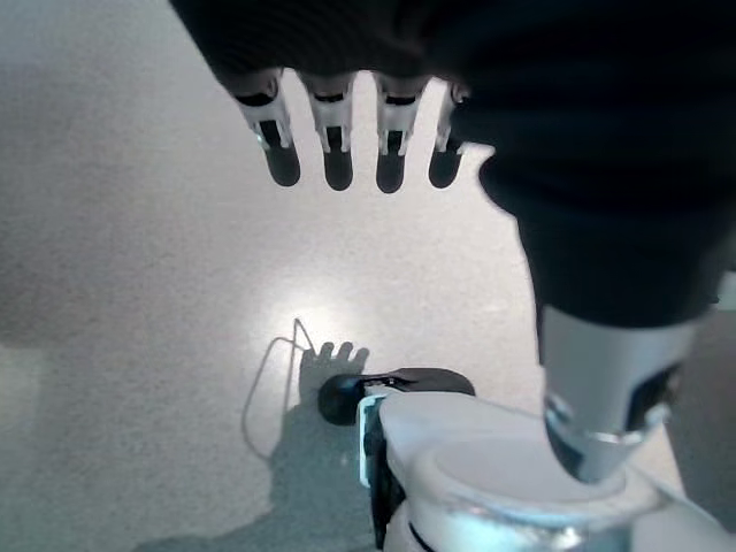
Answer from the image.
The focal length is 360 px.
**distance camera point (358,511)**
39.9 centimetres from the camera.

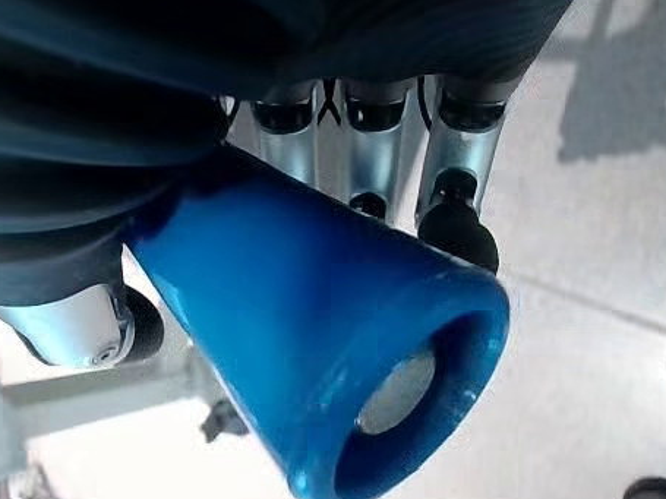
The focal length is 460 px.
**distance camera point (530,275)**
45.0 centimetres from the camera.

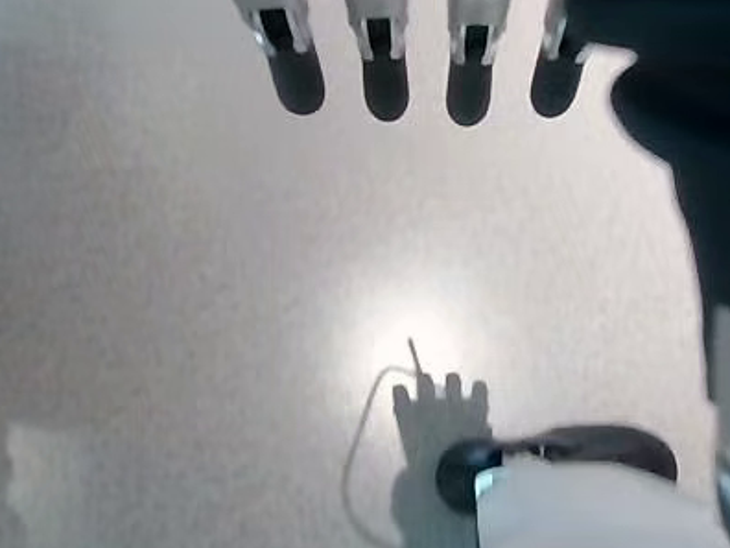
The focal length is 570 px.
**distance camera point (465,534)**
44.3 centimetres from the camera.

